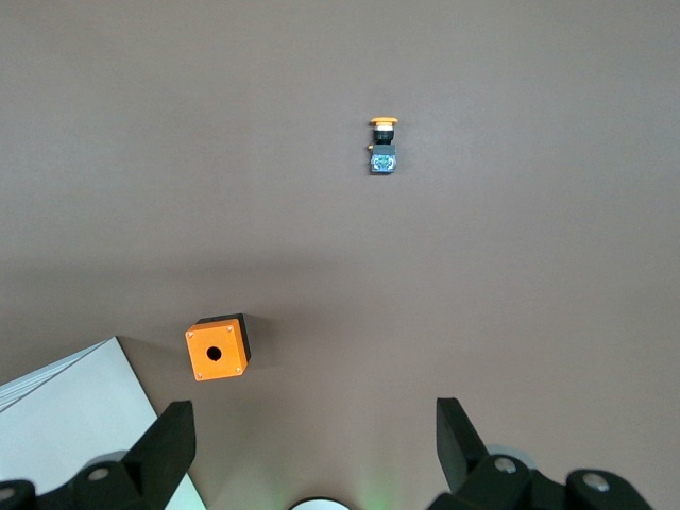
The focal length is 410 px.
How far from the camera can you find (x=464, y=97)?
23.75 inches

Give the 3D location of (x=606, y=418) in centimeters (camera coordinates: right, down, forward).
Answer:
(44.7, 27.4, 69.0)

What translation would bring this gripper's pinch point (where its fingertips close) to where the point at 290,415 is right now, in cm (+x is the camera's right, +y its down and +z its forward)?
(-7.7, 20.8, 52.6)

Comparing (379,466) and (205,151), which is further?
(379,466)

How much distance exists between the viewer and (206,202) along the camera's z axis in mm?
629

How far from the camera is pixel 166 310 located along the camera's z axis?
0.658 metres

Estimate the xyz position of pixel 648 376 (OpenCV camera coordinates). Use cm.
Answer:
(50.9, 20.0, 67.7)

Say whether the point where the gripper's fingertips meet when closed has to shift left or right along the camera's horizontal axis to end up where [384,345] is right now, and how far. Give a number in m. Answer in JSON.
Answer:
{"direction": "right", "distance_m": 0.078}

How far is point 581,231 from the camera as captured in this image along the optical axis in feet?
2.088

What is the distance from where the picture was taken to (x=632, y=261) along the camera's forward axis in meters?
0.644

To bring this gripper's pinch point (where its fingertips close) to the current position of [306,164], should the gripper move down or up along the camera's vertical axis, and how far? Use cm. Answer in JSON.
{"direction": "up", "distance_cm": 19.9}

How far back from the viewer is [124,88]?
601 mm

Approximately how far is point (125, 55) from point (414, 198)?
0.474 m

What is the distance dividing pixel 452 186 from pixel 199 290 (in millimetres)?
427

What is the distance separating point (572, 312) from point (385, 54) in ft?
1.629

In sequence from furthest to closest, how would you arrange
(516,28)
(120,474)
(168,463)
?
(516,28) > (168,463) > (120,474)

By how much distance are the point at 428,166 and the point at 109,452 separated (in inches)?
23.60

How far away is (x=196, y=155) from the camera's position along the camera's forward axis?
0.618 metres

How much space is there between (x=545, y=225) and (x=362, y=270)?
29.2 cm

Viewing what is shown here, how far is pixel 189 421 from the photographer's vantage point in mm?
146

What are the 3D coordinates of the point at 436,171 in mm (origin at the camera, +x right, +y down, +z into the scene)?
(142, -129, 622)

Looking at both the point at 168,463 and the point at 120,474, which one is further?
the point at 168,463

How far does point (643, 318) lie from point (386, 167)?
1.596 feet

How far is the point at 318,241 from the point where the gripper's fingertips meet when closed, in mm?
484

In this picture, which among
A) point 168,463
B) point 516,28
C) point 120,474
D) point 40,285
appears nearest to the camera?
point 120,474

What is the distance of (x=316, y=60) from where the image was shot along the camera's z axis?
0.595 meters

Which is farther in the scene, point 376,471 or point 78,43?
point 376,471
